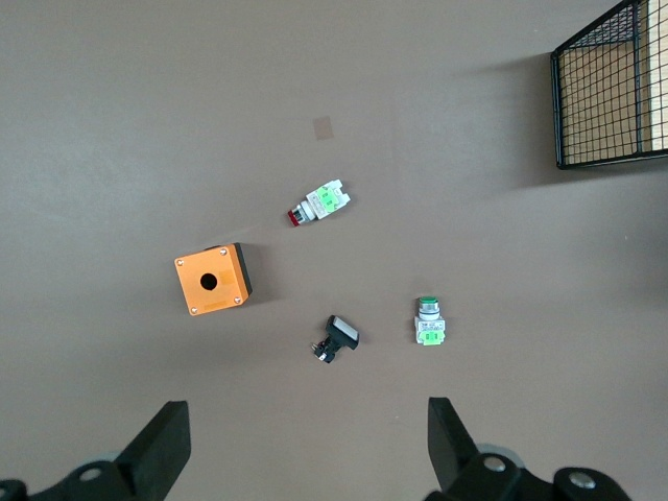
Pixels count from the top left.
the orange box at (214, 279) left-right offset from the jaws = Left by 0.150 m
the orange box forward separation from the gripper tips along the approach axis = 0.364 m
